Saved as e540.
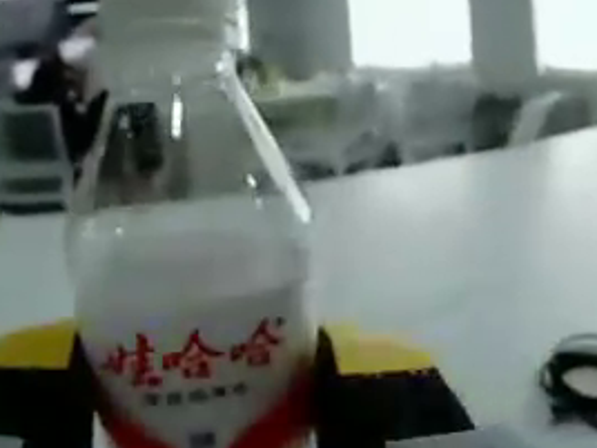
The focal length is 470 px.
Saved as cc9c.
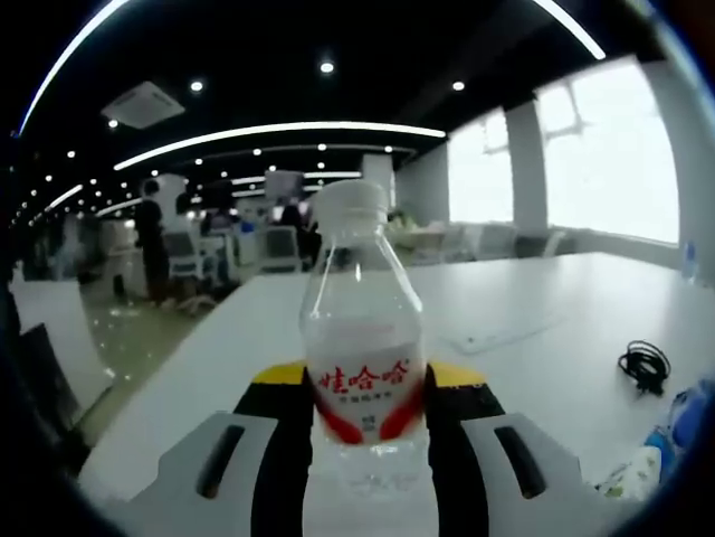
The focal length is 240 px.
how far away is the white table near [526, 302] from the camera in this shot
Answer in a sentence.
The white table near [526, 302] sits about 0.46 metres away.
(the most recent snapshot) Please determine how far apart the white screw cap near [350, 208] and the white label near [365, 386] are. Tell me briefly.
About 0.07 metres, straight-line.
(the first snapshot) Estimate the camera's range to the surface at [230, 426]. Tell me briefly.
About 0.09 metres from the camera.
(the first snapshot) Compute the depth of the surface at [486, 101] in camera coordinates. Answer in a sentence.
The depth is 2.45 metres.
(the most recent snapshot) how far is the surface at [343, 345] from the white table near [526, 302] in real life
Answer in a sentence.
It's about 0.54 metres.
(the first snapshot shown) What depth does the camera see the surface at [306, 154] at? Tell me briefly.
2.99 metres or so.
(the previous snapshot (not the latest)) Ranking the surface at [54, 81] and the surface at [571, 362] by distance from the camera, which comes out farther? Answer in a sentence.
The surface at [54, 81] is the more distant one.
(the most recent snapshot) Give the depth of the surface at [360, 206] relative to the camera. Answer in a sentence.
That's 0.09 metres.
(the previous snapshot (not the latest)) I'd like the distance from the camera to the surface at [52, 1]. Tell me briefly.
2.63 metres.
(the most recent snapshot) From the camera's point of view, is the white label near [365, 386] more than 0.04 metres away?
Yes
